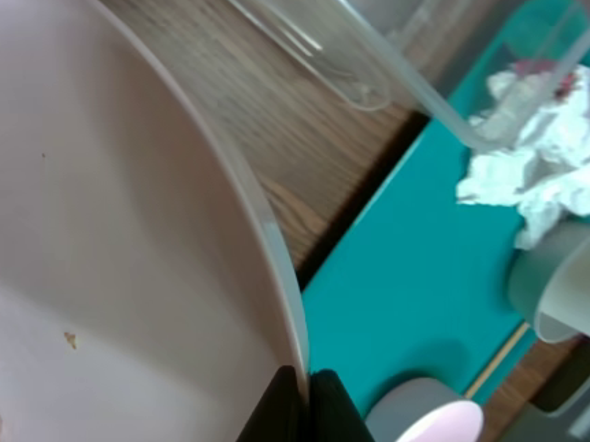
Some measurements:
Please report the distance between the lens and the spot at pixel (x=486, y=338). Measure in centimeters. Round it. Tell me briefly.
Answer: From the viewpoint of this photo, the spot at pixel (x=486, y=338) is 44 centimeters away.
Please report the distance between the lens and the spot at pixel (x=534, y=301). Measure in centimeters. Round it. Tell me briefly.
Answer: From the viewpoint of this photo, the spot at pixel (x=534, y=301) is 37 centimeters away.
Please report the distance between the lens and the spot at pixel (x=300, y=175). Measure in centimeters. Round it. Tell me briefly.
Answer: From the viewpoint of this photo, the spot at pixel (x=300, y=175) is 28 centimeters away.
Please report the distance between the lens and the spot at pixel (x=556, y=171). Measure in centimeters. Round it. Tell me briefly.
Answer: From the viewpoint of this photo, the spot at pixel (x=556, y=171) is 33 centimeters away.
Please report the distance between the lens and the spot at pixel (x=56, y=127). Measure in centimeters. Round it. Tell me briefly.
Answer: From the viewpoint of this photo, the spot at pixel (x=56, y=127) is 12 centimeters away.
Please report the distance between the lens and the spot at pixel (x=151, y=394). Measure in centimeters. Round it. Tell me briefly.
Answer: From the viewpoint of this photo, the spot at pixel (x=151, y=394) is 13 centimeters away.
